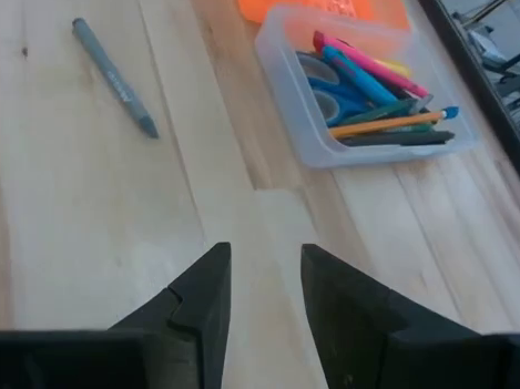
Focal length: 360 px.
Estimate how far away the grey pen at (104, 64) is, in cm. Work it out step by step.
Real span ~ 8.9 cm
Edge pixels: (74, 20), (155, 138)
Apparent span = sqrt((155 - 74)**2 + (138 - 20)**2) = 143 px
Depth = focal length * real span / apparent span = 360 * 8.9 / 143 = 22.4 cm
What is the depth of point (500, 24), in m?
2.94
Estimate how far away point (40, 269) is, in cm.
16.0
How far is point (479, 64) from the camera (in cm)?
49.3
